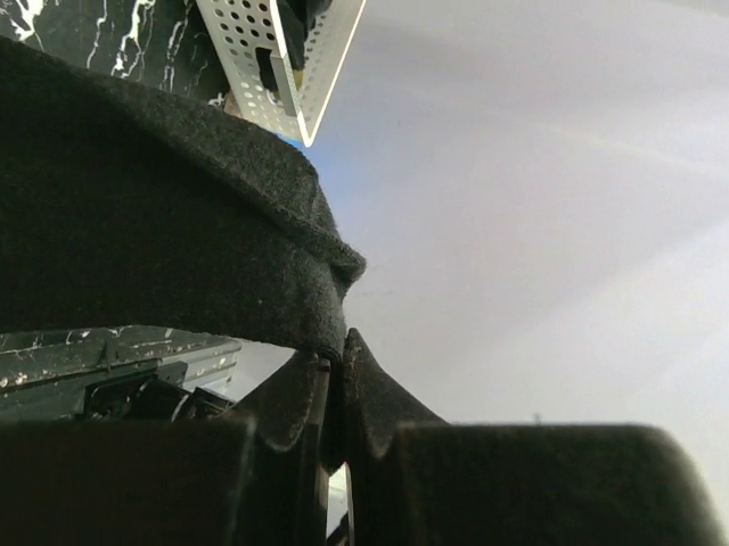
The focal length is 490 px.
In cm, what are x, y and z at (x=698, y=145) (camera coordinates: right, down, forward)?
(51.4, -19.7, 77.5)

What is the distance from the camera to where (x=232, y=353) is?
0.855 m

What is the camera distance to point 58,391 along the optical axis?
0.442 meters

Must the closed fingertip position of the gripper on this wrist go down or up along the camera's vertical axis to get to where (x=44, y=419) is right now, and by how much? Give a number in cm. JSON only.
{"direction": "down", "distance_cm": 11.5}

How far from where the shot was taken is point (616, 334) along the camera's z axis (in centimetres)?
77.4

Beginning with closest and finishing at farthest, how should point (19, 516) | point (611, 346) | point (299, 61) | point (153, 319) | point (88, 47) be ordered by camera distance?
1. point (19, 516)
2. point (153, 319)
3. point (88, 47)
4. point (299, 61)
5. point (611, 346)

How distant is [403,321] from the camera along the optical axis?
818 millimetres

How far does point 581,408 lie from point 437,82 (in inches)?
22.72

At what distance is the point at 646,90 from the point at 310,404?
2.932 ft

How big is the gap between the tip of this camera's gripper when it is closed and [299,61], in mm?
400

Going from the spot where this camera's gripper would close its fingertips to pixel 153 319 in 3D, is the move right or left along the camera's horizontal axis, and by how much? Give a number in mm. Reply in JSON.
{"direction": "left", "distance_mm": 43}

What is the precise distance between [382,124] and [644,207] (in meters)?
0.436

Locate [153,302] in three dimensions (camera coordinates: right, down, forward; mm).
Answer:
(-53, 7, 120)

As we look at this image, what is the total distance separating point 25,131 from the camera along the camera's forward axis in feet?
0.374

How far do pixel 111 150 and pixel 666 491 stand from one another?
0.129 meters

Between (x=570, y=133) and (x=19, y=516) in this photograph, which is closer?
(x=19, y=516)

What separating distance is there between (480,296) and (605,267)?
19.6 cm

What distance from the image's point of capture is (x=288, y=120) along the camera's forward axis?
0.532 meters

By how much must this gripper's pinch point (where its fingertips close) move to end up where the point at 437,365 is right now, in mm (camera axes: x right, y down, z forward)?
(128, 132, 659)

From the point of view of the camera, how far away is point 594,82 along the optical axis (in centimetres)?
80.3

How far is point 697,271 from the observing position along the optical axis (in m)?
0.764

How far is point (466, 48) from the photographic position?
83.2 cm

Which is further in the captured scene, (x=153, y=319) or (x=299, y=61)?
(x=299, y=61)

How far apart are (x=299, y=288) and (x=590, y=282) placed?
2.470ft

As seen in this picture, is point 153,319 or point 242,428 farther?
point 153,319

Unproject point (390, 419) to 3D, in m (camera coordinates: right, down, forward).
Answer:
(0.004, 0.024, 0.079)

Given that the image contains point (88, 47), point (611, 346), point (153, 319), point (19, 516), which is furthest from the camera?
point (611, 346)
